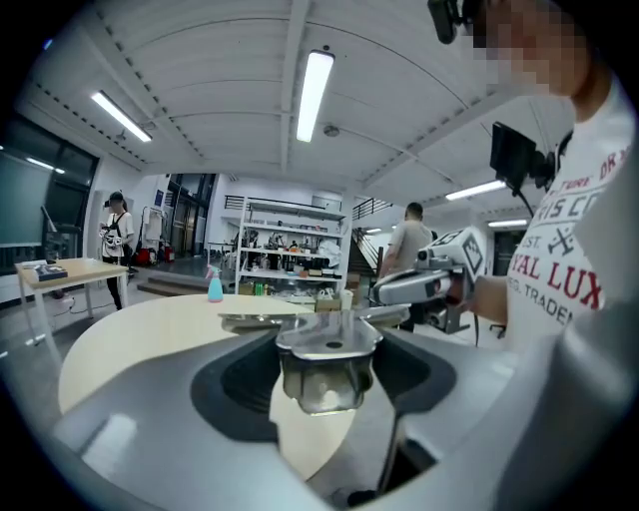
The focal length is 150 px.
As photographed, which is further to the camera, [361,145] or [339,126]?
[361,145]

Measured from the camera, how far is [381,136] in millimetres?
1871

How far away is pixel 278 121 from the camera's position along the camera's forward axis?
68.06 inches

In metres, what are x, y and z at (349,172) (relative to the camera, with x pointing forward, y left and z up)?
(3.173, -0.662, 1.918)

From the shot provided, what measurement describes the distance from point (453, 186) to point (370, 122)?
108.31 inches

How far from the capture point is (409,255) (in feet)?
4.313

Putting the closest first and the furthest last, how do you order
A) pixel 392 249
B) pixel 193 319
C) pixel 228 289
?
pixel 193 319 < pixel 392 249 < pixel 228 289

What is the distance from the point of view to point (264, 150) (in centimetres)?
246.8

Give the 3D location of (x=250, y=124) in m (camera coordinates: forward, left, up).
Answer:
(1.739, 1.082, 2.007)

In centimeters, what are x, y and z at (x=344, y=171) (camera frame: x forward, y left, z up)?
(316.9, -54.6, 193.6)

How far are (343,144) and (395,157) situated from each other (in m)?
1.005

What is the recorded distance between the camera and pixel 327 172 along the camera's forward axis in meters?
3.306

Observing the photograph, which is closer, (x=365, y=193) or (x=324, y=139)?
(x=324, y=139)

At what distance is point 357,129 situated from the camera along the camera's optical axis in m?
1.813

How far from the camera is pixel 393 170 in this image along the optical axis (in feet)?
8.253

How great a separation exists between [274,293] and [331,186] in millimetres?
2843

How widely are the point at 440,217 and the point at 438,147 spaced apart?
333.7cm

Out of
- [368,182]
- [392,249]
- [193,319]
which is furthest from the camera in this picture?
[368,182]

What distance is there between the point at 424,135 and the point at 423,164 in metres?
0.839

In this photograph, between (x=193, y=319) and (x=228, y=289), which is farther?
(x=228, y=289)

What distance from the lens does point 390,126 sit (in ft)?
5.326

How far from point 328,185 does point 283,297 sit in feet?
9.171

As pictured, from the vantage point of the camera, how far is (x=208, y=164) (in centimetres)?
258.7
